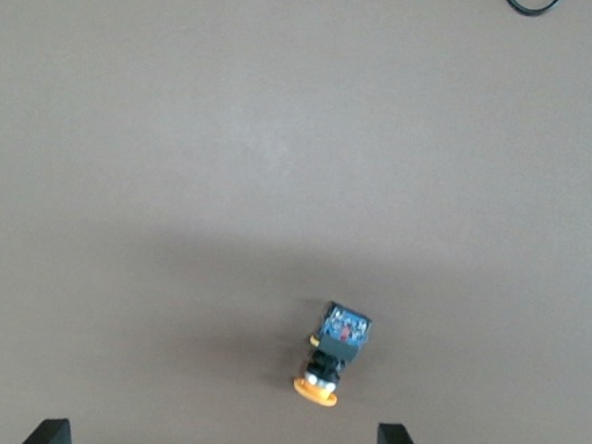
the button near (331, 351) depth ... 16.7 inches.
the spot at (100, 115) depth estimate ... 17.2 inches.
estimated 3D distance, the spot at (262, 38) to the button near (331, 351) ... 10.3 inches.
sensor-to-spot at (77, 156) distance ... 17.3 inches.
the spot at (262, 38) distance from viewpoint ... 17.2 inches.
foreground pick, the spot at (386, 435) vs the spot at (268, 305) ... The spot at (386, 435).
